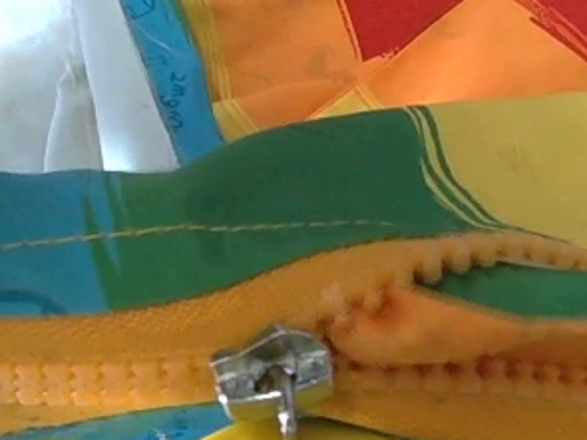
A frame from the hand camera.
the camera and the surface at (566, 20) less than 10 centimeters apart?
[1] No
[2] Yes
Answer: 1
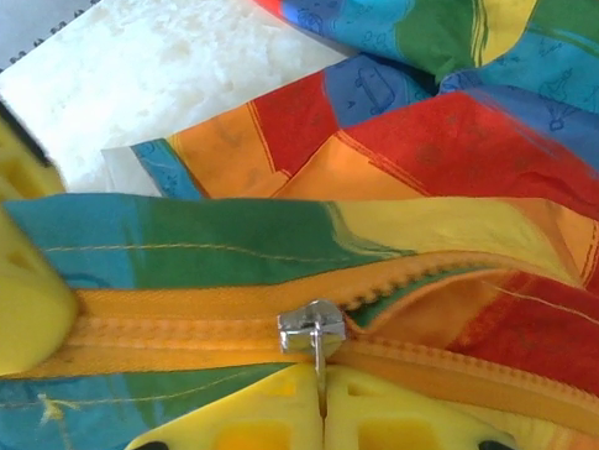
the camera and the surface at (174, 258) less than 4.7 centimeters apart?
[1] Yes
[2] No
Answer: 2
